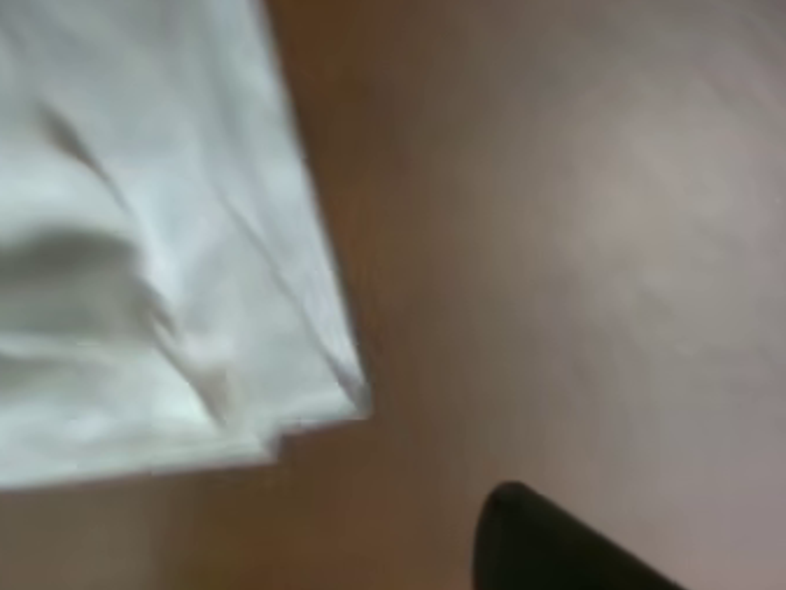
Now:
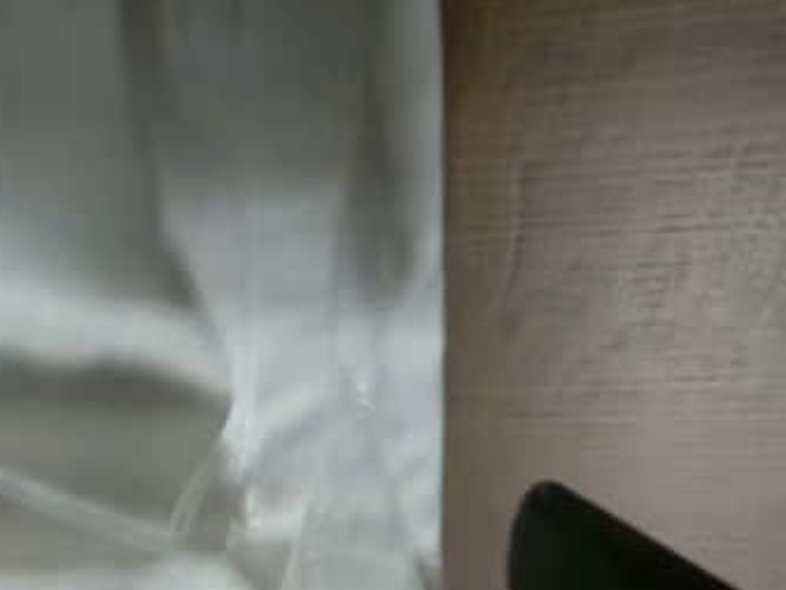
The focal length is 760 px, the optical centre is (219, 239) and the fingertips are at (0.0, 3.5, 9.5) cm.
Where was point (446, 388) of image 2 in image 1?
[319, 206]
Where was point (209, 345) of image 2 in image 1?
[118, 202]
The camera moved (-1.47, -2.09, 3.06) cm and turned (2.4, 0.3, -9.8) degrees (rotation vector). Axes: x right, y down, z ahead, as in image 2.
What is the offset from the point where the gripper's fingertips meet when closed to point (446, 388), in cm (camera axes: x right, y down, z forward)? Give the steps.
In image 1: (319, 206)
Lens distortion: small
Without the rotation = (319, 206) rotated by (-2.4, -0.3, 9.8) degrees = (316, 255)
Disparity in y = 255 − 388 = -133 px
Pixels from centre = 255 − 239 = 16 px
Depth = (focal length × move down − pixels from centre × move ahead) ÷ disparity = (760 × (-2.09) − 16 × 3.06) ÷ (-133) = (-1588.4 − 48.96) ÷ (-133) = -1637.36 ÷ (-133) = 12.3 cm
Right of the camera = (x − centre x) × depth ÷ focal length = (446 − 219) × 12.3 ÷ 760 = 3.7 cm
Down from the camera = (y − centre y) × depth ÷ focal length = (388 − 239) × 12.3 ÷ 760 = 2.4 cm
Offset = (right, down, depth) − fingertips = (3.7, 2.4, 12.3) − (0.0, 3.5, 9.5) = (3.7, -1.1, 2.8) cm
Would closing now pinch that exact spot? no
